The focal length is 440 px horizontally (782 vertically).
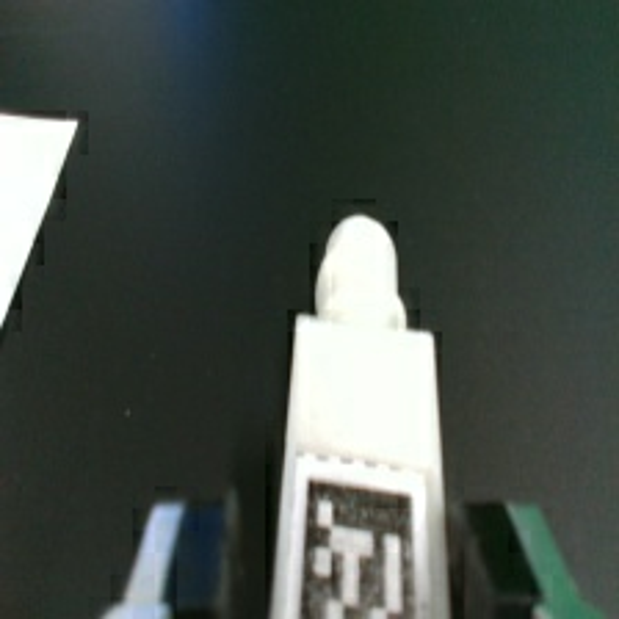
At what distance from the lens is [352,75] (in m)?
0.186

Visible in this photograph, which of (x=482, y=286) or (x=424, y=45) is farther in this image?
(x=424, y=45)

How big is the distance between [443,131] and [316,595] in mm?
130

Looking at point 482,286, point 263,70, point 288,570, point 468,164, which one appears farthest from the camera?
point 263,70

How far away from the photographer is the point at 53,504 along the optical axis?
0.365ft

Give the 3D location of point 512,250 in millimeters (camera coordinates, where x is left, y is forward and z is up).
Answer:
(-67, 148, 10)

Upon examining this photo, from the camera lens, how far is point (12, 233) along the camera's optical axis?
14.6cm

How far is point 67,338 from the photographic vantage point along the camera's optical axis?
13.1cm

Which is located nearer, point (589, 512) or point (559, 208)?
point (589, 512)

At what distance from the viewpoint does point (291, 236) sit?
0.487 ft

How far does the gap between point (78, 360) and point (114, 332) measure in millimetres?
10

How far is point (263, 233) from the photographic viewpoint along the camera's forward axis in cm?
14.9

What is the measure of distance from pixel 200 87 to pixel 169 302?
0.066 m

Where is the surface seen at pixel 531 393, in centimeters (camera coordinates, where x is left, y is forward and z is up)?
(-6.3, 12.7, -1.5)

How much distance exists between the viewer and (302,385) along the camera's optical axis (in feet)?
0.300

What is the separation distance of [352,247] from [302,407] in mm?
32

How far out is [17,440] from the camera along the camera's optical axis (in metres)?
0.118

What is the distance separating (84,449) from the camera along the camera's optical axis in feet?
0.384

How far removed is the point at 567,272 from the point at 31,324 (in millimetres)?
170

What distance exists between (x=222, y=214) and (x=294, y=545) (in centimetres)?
9.2

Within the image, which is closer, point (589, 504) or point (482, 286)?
point (589, 504)

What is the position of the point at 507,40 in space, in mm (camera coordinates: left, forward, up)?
(-88, 199, 68)

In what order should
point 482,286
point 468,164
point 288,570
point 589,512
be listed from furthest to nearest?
1. point 468,164
2. point 482,286
3. point 589,512
4. point 288,570
